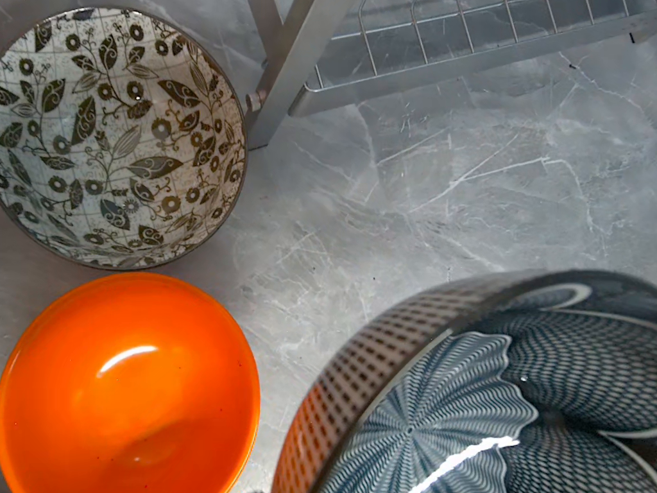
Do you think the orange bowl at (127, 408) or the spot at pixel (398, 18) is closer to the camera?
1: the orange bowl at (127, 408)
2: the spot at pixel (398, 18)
1
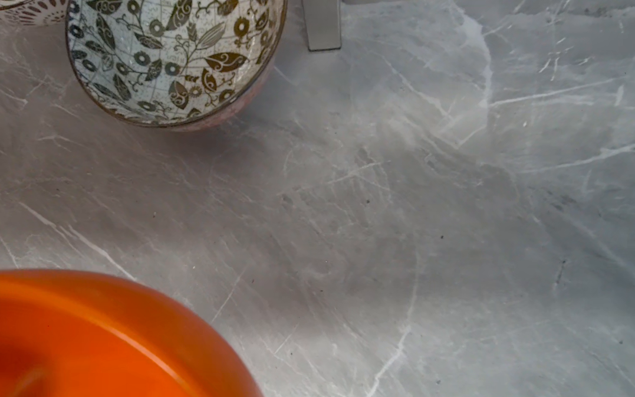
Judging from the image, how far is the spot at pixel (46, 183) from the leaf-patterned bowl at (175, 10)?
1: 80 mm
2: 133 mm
2
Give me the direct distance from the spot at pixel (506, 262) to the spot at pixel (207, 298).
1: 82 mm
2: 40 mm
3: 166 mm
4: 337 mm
3
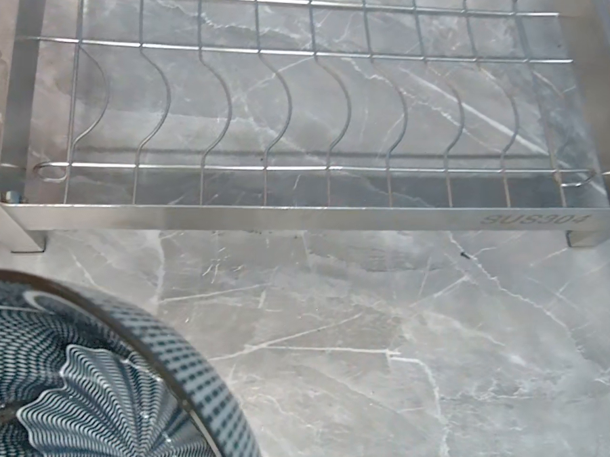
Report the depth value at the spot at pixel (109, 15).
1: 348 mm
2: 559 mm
1
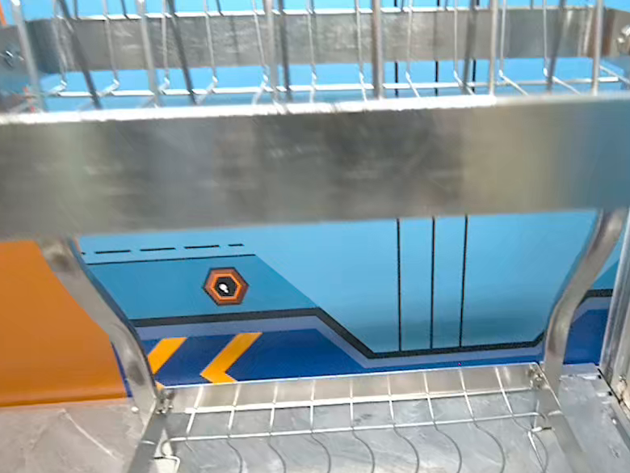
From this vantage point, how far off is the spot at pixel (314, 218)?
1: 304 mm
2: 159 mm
2
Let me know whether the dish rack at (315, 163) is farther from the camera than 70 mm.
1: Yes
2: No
1
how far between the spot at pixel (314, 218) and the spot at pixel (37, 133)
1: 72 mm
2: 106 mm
1
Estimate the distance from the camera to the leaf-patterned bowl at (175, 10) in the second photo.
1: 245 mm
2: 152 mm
1
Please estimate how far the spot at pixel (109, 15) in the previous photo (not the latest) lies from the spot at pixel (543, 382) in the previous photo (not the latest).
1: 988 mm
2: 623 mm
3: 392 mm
3
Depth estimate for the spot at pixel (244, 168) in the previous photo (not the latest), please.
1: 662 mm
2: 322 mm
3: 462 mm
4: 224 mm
2
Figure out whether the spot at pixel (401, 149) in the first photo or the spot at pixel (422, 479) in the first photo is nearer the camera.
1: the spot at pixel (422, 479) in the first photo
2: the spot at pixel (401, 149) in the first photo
1
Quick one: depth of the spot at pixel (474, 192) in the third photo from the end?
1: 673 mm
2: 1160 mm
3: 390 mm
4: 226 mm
4
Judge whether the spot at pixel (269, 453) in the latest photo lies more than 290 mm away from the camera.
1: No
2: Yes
2
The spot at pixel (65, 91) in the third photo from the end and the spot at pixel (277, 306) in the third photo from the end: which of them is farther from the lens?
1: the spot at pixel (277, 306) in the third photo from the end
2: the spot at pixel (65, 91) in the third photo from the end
2
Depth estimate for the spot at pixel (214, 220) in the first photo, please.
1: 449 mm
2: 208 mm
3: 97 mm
2
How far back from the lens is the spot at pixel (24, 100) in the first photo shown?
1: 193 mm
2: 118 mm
1
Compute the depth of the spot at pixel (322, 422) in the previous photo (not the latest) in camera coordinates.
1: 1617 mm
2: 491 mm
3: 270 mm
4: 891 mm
3
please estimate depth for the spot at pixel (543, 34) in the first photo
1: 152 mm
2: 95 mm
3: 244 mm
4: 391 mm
4
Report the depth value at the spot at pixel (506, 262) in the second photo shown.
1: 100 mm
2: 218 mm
2
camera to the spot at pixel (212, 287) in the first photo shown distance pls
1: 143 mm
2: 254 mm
2
